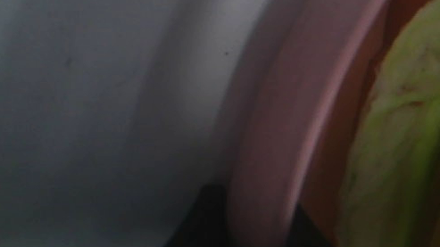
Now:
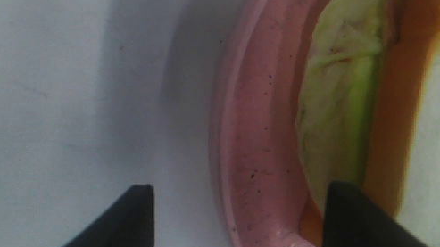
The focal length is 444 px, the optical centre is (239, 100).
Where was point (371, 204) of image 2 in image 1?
on the gripper
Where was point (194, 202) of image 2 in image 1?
out of view
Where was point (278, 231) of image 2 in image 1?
out of view
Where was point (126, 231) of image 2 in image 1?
on the gripper
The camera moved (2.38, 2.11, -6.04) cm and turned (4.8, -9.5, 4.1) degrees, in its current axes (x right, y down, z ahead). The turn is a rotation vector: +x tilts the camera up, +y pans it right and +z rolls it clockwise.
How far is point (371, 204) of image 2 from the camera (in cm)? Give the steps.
Match in image 1: it moves with the camera, so can't triangulate
Depth: about 10.3 cm
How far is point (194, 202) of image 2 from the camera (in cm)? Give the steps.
Match in image 1: out of view, so can't triangulate
Depth: about 18.6 cm
